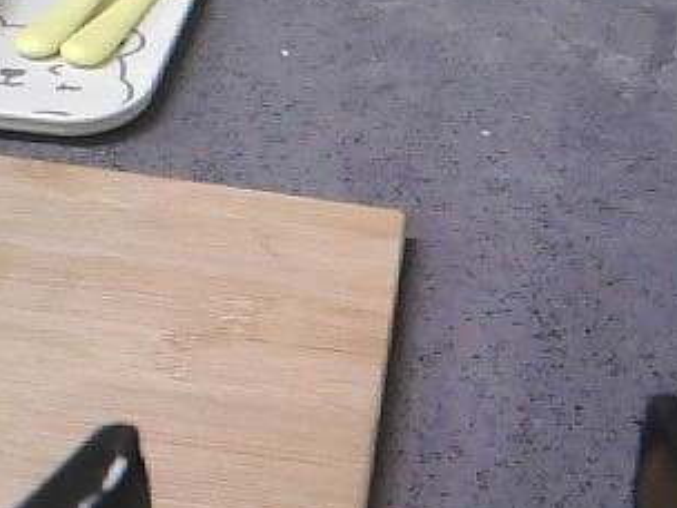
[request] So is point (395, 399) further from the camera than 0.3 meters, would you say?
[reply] yes
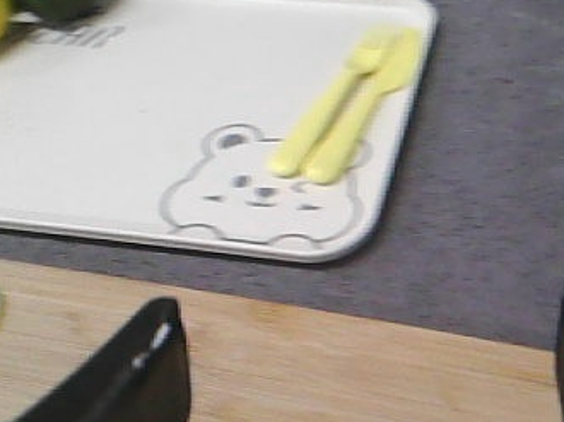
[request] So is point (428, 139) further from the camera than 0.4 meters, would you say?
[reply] yes
